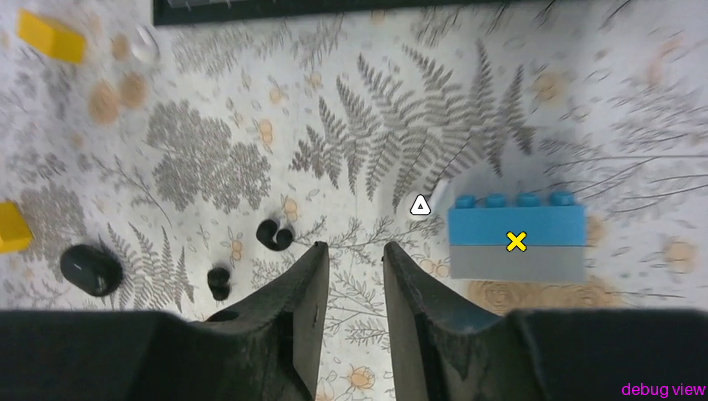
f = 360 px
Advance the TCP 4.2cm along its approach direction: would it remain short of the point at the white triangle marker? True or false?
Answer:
True.
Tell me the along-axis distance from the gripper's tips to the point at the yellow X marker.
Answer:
2cm.
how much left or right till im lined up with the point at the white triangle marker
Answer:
Right by 4cm.
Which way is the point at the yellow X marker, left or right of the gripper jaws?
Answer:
Right.
